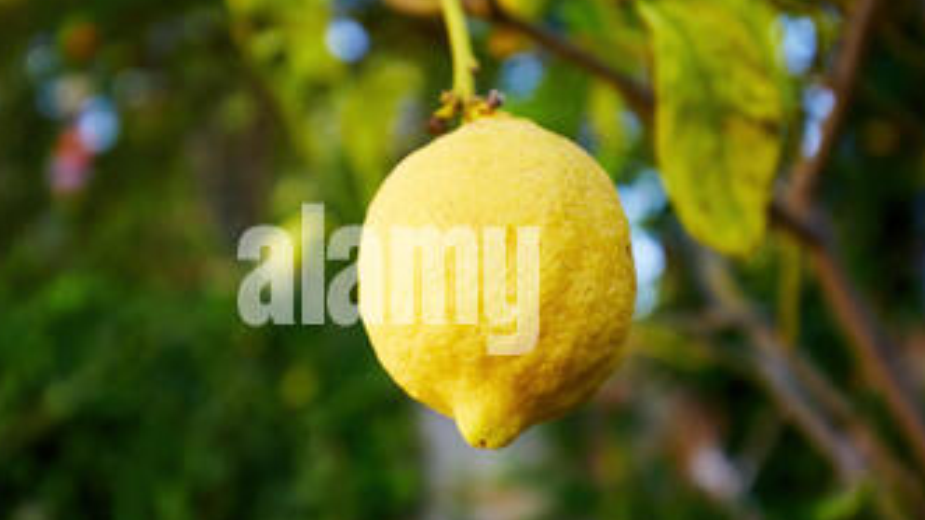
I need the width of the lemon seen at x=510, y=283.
about 0.068 metres

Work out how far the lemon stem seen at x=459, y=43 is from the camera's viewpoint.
about 0.465 metres

